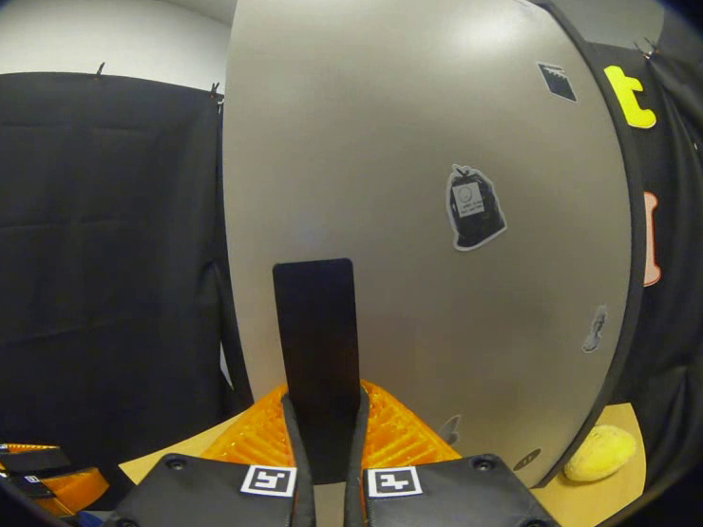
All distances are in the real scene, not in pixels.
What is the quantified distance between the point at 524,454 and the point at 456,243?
20.7cm

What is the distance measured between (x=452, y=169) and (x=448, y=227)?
35mm

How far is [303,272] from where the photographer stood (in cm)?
10.8

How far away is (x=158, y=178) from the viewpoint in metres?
0.453

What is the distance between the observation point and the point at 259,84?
0.445ft

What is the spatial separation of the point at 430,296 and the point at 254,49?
0.193 metres

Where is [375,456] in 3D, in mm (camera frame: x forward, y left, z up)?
(75, -9, -67)

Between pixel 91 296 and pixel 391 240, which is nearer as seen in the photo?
pixel 391 240

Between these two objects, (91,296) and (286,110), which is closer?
(286,110)

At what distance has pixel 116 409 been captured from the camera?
1.254ft

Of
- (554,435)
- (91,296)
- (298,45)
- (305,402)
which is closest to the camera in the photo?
(305,402)

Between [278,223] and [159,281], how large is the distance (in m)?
0.443

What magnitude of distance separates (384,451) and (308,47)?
21.9 centimetres

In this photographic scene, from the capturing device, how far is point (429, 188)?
0.147 meters

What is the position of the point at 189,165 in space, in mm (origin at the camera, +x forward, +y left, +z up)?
(490, 305, 211)

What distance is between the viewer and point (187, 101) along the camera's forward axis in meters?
0.478

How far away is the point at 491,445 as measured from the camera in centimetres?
16.6

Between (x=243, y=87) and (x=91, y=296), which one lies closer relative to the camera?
(x=243, y=87)

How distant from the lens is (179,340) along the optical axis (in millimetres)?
472

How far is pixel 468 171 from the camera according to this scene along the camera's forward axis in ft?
0.484

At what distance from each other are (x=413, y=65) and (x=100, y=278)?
555 mm

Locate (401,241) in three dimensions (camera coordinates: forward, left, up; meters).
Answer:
(0.148, -0.025, 0.012)

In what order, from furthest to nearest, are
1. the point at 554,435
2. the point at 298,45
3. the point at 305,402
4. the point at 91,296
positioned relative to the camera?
the point at 91,296 → the point at 554,435 → the point at 298,45 → the point at 305,402
